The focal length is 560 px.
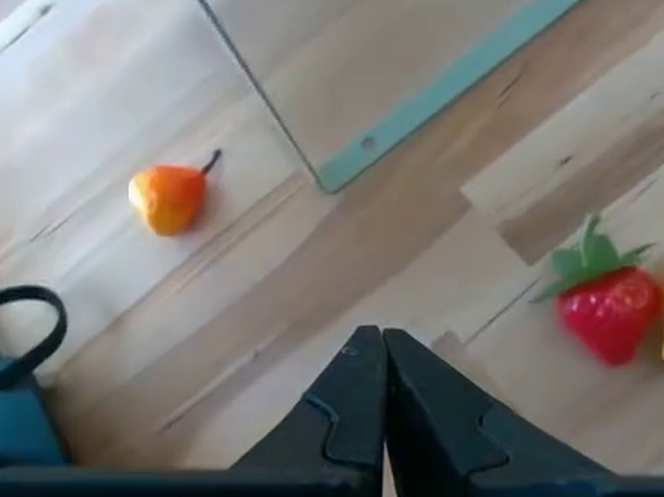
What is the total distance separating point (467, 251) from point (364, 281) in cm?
4.4

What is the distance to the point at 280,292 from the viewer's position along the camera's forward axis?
0.24 meters

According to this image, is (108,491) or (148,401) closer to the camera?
(108,491)

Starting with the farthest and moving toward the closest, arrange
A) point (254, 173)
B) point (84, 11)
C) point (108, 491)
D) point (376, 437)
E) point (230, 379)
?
point (84, 11) > point (254, 173) > point (230, 379) > point (376, 437) > point (108, 491)

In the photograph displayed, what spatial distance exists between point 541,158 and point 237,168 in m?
0.14

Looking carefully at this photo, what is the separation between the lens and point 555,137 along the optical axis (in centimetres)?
23.2

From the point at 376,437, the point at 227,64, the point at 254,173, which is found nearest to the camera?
the point at 376,437

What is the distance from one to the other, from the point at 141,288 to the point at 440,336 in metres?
0.14

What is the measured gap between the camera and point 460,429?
6.6 centimetres

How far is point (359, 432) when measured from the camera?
64 millimetres

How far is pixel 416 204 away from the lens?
239 mm

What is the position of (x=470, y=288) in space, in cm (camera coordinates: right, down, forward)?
(5.6, 1.6, 22.4)

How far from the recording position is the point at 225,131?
0.27m

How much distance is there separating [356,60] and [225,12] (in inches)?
3.20

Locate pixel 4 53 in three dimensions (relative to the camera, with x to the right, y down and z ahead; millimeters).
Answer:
(-196, -117, 329)

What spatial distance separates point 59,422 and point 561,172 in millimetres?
248

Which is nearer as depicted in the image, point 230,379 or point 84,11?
point 230,379

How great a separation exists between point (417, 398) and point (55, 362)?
23.9 centimetres

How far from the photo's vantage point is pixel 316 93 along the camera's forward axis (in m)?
0.27

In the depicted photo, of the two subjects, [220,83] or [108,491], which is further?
[220,83]

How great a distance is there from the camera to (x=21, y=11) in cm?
33.6

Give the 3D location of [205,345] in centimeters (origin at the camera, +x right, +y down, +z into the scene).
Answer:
(-5.6, 4.3, 24.5)

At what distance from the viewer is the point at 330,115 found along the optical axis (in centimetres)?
26.1
